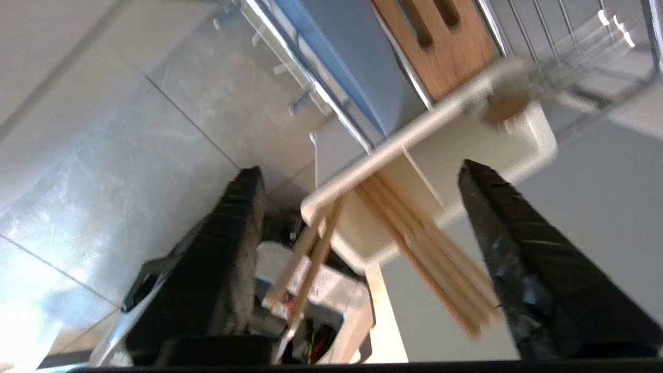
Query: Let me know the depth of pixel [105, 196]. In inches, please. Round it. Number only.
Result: 34
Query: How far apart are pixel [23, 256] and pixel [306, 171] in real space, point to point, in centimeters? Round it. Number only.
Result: 83
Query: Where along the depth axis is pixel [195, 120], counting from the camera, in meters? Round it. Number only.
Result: 0.74
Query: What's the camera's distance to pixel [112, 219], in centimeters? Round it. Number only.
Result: 89
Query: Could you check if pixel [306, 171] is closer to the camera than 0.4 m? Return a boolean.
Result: false
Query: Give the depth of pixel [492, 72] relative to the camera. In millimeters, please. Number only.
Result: 203
